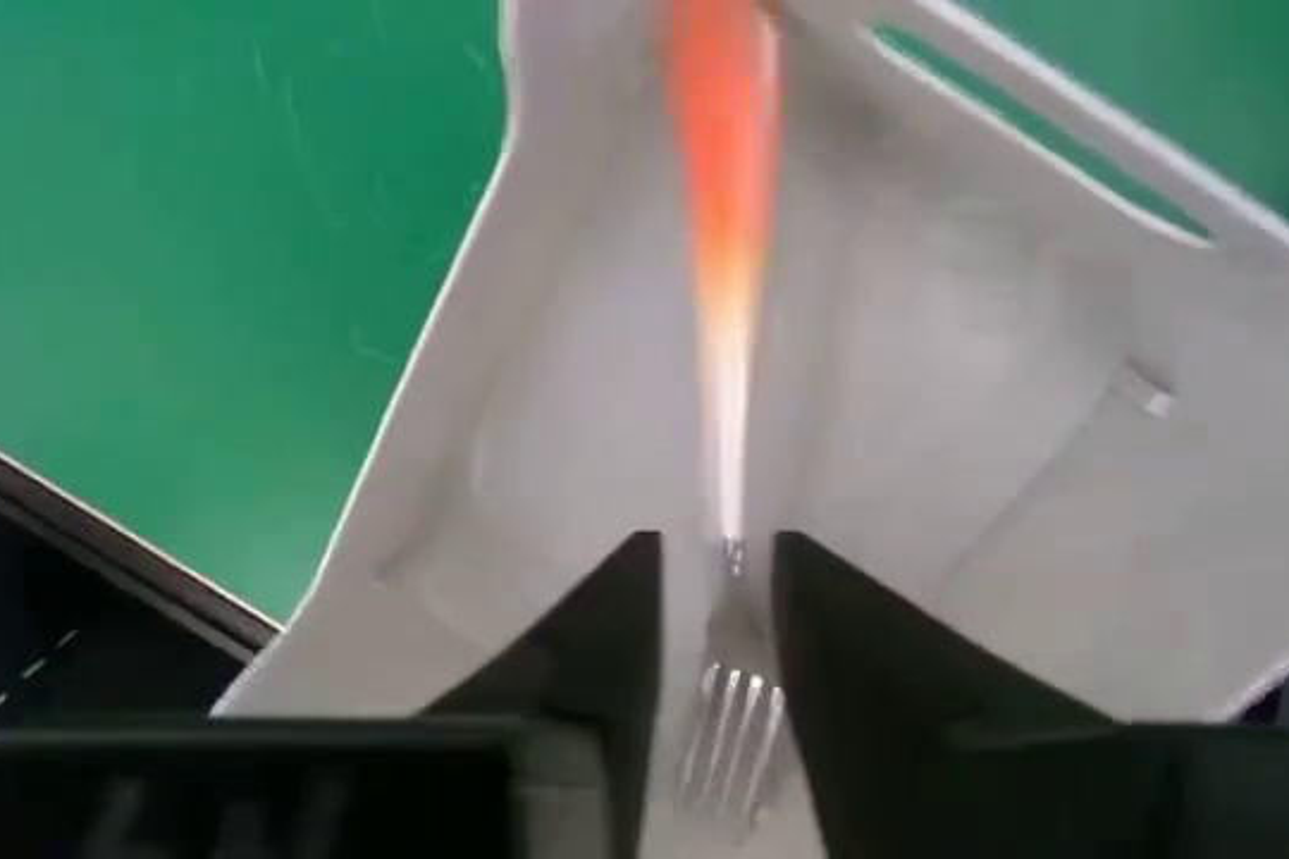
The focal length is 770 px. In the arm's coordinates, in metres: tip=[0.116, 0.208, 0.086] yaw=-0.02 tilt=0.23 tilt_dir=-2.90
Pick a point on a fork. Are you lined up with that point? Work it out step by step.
Fork: pixel (726, 779)
Where the gripper would land: (771, 371)
Offset right in the image: about -0.004 m
Offset up in the image: about -0.115 m
Image right, in the arm's axes = (cos(yaw), sin(yaw)) = (cos(-0.02), sin(-0.02)) = (1.000, -0.020)
Image up, in the arm's axes = (-sin(yaw), cos(yaw)) = (0.020, 1.000)
Move = offset right * image right + offset up * image up = -0.004 * (1.000, -0.020) + (-0.115) * (0.020, 1.000) = (-0.006, -0.115) m
Target = tip + move = (0.116, 0.208) + (-0.006, -0.115) = (0.110, 0.093) m
Length of the move = sqrt((-0.006)^2 + (-0.115)^2) = 0.115 m
Lined up (within 0.02 m)? 0.115 >= 0.02, so no
